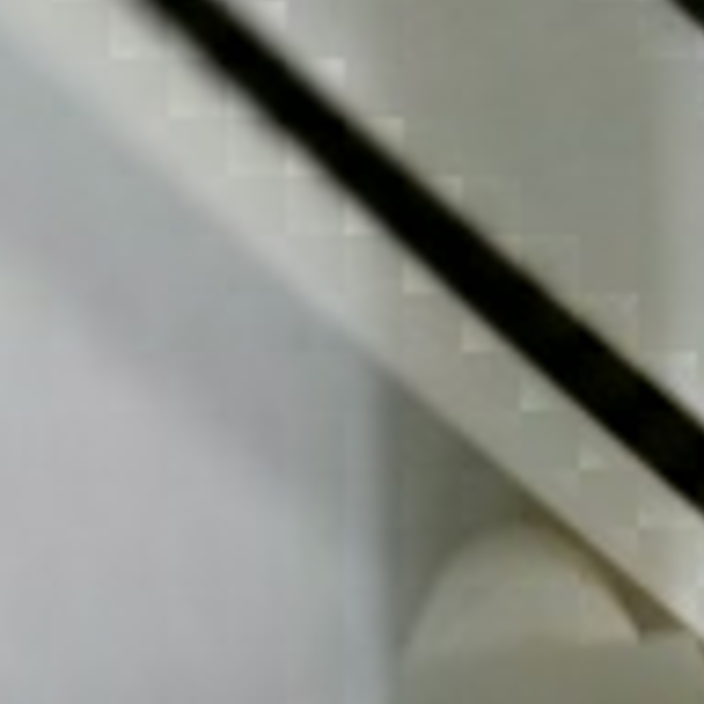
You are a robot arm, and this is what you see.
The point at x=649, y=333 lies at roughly 118 millimetres from the camera.
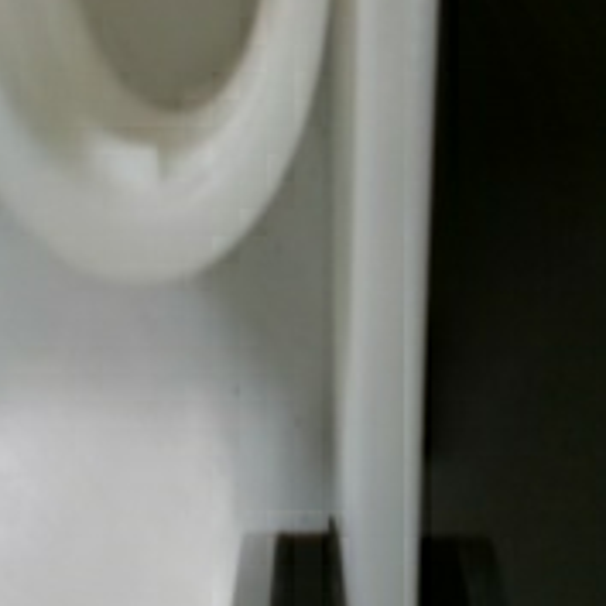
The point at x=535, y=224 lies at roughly 103 millimetres from the camera.
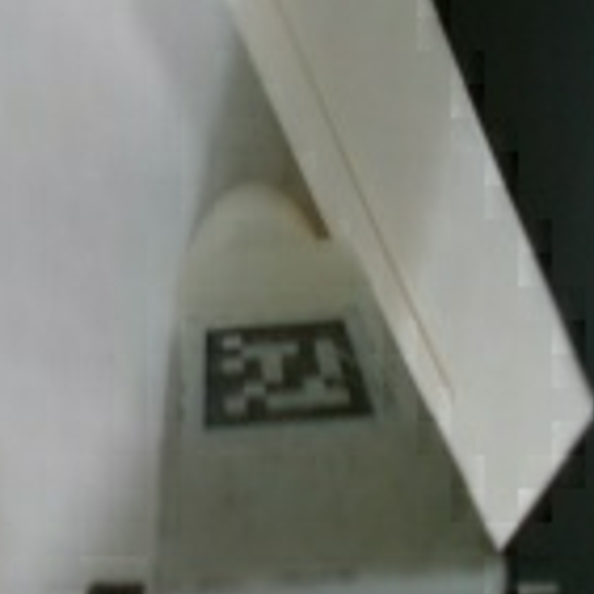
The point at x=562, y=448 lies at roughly 132 millimetres from the camera.
